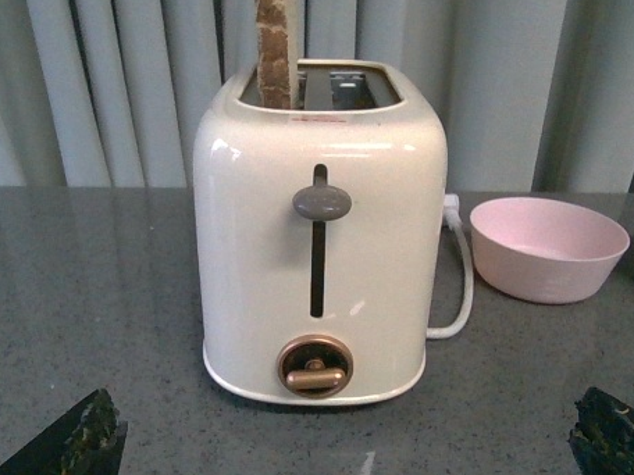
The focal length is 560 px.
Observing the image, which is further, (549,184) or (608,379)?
(549,184)

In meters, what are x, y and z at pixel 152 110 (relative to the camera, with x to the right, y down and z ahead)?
(-0.176, -0.135, 0.592)

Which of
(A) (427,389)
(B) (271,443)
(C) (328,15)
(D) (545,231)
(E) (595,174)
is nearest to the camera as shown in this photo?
(B) (271,443)

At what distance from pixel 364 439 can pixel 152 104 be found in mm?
437

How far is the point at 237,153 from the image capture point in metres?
0.245

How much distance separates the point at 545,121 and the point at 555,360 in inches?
14.16

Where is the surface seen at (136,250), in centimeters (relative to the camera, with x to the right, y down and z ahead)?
(-16.1, 1.2, 48.8)

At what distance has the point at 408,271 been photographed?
26.8cm

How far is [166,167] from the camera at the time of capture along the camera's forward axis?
2.052 ft

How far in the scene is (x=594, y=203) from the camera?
62.1 cm

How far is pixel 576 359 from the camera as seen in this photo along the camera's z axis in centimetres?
36.2

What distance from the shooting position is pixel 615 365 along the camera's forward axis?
1.173ft

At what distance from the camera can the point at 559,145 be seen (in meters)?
0.655

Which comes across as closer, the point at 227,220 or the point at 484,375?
the point at 227,220

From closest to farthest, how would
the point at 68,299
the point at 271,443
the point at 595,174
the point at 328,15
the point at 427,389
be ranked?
the point at 271,443 < the point at 427,389 < the point at 68,299 < the point at 328,15 < the point at 595,174

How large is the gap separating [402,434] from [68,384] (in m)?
0.200

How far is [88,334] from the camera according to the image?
370mm

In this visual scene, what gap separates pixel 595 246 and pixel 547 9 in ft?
0.791

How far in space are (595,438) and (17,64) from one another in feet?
2.151

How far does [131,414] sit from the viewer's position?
30.1cm

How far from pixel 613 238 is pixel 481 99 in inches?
8.87

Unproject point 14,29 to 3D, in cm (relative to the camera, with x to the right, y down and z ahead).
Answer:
(-31.3, -21.5, 57.1)
